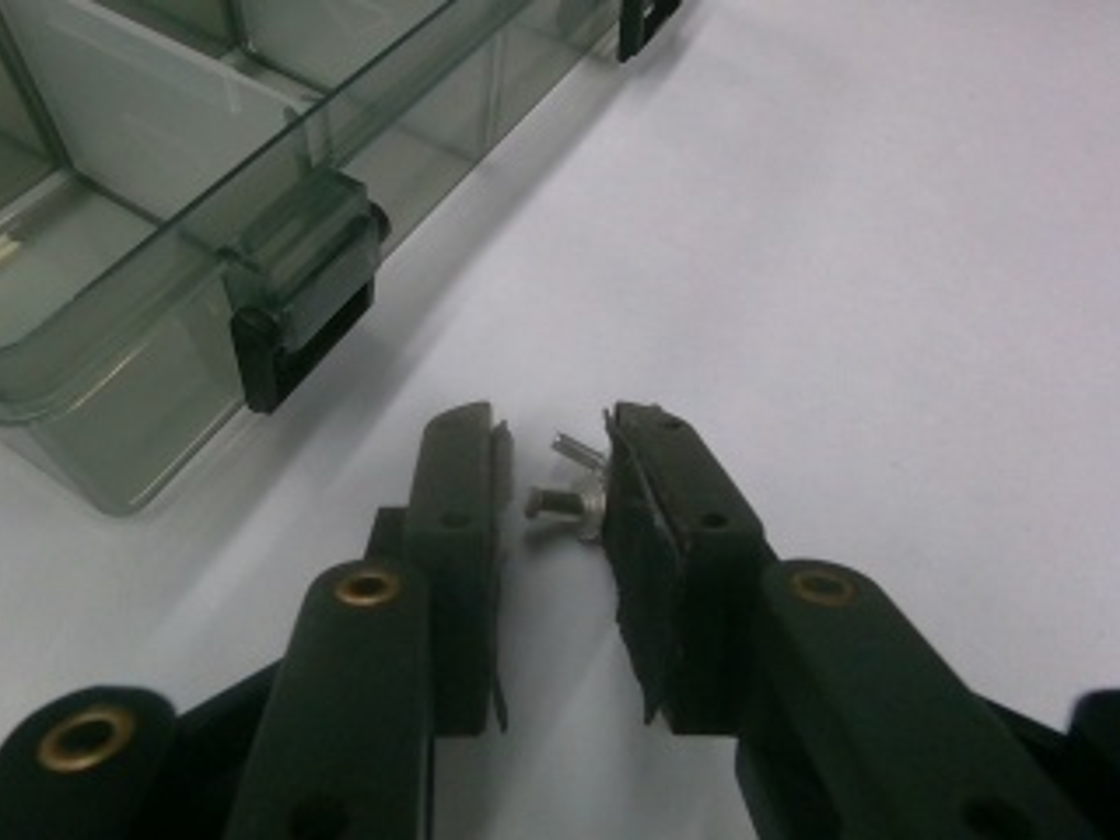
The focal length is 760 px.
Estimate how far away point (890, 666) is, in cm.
5.9
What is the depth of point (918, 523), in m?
0.120
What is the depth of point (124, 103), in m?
0.116
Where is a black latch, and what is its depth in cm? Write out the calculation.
Pixel: (306, 253)
Edge pixels: (235, 343), (374, 205)
Size in the image = √((374 - 235)² + (343 - 205)²) = 196 px
Physical size ≈ 2.6 cm
Depth = focal length · physical size / size in the image = 760 · 2.6 / 196 = 10.1 cm
